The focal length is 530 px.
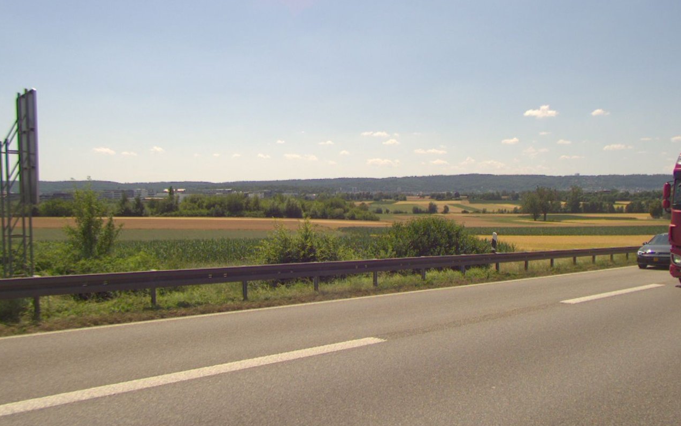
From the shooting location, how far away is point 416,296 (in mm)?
11960

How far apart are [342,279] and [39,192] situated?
8.45 meters

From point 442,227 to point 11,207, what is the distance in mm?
15488

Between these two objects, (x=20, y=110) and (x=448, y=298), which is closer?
(x=20, y=110)

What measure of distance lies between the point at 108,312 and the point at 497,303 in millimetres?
7397

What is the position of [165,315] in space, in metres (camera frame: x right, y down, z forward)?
(-3.02, 1.71, 9.02)

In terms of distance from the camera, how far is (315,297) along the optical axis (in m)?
11.4

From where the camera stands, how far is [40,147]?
9330mm

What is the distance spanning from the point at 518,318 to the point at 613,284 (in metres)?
6.73

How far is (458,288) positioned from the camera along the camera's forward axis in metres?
13.5

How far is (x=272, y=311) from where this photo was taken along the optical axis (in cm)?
955

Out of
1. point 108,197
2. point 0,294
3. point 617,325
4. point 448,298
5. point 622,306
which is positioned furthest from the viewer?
point 108,197

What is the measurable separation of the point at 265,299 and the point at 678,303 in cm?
833

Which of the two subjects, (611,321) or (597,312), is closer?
(611,321)

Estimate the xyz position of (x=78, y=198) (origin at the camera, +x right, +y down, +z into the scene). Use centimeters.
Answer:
(-664, -34, 1325)

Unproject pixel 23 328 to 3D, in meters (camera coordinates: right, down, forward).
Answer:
(-4.68, 1.64, 7.63)

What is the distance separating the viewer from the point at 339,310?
9.69 meters

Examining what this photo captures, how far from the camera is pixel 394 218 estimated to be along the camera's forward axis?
70.3ft

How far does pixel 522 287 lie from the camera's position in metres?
13.8

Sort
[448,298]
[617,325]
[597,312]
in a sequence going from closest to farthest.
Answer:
[617,325]
[597,312]
[448,298]

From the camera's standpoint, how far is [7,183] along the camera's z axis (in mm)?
9671

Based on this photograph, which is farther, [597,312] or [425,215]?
[425,215]

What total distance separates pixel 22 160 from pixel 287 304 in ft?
18.3
